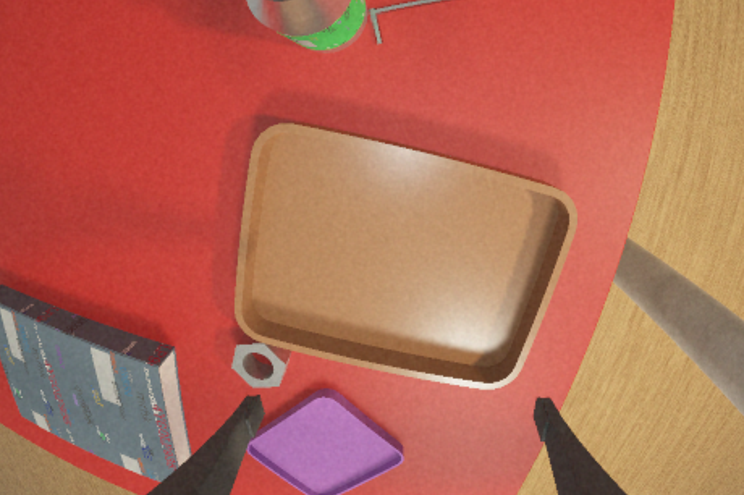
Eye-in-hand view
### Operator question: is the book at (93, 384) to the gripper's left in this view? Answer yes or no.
yes

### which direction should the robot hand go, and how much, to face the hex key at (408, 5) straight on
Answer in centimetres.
0.1 centimeters to the right, 16.5 centimeters up

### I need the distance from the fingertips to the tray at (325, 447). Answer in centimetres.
22.8 centimeters

